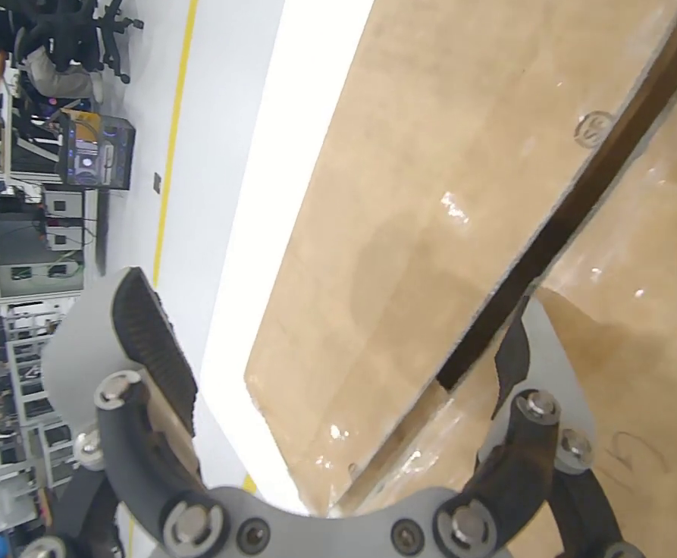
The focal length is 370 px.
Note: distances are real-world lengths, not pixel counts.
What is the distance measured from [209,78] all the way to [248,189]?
5.071ft

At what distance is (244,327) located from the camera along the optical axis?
0.572m

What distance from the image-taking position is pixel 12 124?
2360 millimetres

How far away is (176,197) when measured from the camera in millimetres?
2086

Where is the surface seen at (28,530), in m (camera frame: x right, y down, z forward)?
(-3.601, 2.917, 3.841)

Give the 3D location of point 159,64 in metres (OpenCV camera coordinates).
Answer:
(-1.068, -1.282, 2.095)

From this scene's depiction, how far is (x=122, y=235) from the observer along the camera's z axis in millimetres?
2817

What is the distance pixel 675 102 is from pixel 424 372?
4.55 inches

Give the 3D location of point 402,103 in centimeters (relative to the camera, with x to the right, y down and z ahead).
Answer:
(2.6, -7.2, 14.8)

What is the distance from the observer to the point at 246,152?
156.8 centimetres

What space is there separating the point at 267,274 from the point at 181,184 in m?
1.790

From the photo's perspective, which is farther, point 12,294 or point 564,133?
point 12,294

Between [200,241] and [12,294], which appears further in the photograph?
[12,294]

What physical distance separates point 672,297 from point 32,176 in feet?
11.250

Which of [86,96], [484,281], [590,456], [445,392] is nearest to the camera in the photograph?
[590,456]

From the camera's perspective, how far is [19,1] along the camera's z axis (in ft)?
6.077

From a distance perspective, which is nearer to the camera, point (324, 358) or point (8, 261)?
point (324, 358)

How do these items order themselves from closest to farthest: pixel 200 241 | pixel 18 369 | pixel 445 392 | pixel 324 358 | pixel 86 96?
pixel 445 392 → pixel 324 358 → pixel 200 241 → pixel 86 96 → pixel 18 369

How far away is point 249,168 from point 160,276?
6.966 ft

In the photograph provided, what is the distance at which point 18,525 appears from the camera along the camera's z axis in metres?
3.769

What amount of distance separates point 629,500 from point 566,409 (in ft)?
0.198

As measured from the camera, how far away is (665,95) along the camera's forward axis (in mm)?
90

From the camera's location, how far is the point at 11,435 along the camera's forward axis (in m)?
3.842
